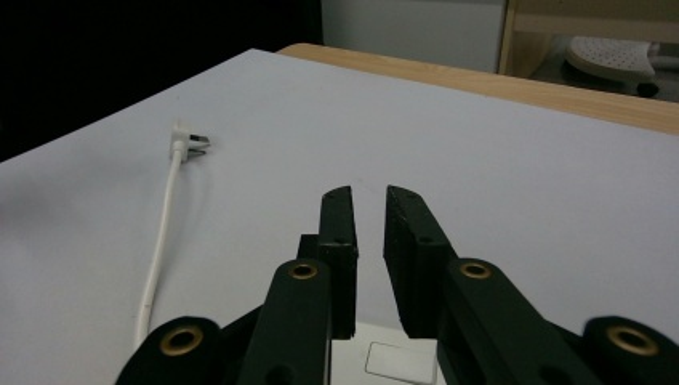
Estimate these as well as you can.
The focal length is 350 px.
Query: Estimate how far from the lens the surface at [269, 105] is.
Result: 41.3 cm
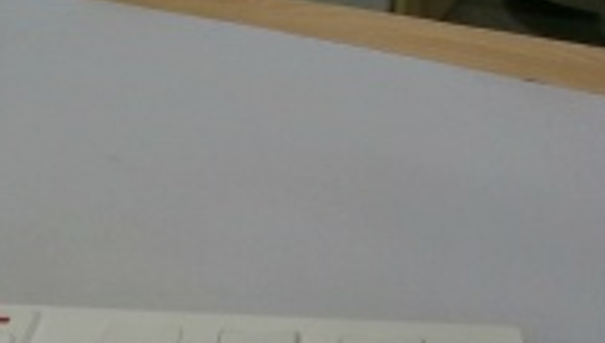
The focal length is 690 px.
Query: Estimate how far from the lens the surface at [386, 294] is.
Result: 29.3 cm
